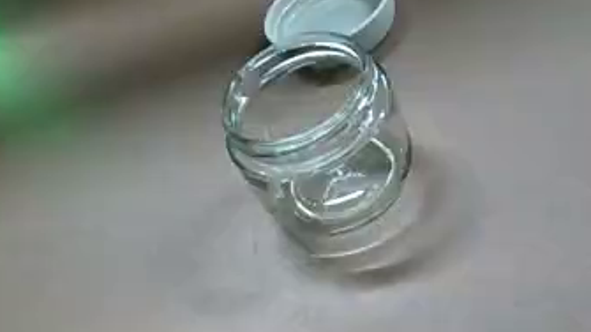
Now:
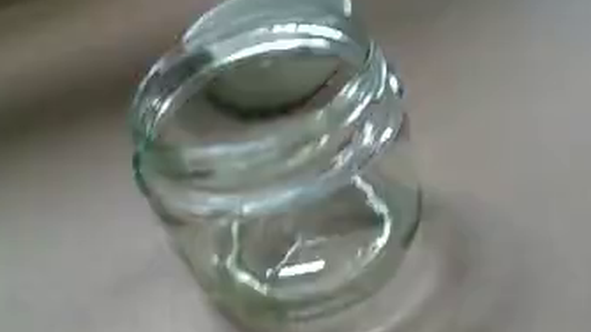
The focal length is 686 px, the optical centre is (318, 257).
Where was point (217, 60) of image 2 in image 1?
[279, 63]
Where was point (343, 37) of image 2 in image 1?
[354, 53]
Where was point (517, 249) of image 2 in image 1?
[473, 194]
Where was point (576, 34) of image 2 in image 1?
[559, 20]
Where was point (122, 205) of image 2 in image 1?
[226, 147]
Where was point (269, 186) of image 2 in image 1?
[307, 159]
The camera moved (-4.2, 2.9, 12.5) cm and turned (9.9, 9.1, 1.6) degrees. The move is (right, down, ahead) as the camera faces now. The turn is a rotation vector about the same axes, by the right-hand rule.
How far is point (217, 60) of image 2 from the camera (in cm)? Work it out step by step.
Same point in image 1: (279, 63)
Lens distortion: small
With the camera's turn undone = (279, 63) rotated by (-9.9, -9.1, -1.6) degrees = (167, 186)
Parallax in y = 186 - 60 = 126 px
Pixels from centre = 186 - 257 = -71 px
Depth = (focal length · move down - pixels from centre · move ahead) / parallax = (686 · 2.9 - (-71) · 12.5) / 126 = (1989.4 - (-887.5)) / 126 = 2876.9 / 126 = 22.8 cm
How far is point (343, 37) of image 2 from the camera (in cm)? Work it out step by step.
Same point in image 1: (354, 53)
Lens distortion: small
With the camera's turn undone = (354, 53) rotated by (-9.9, -9.1, -1.6) degrees = (241, 177)
Parallax in y = 177 - 37 = 140 px
Pixels from centre = 177 - 257 = -80 px
Depth = (focal length · move down - pixels from centre · move ahead) / parallax = (686 · 2.9 - (-80) · 12.5) / 140 = (1989.4 - (-1000)) / 140 = 2989.4 / 140 = 21.4 cm
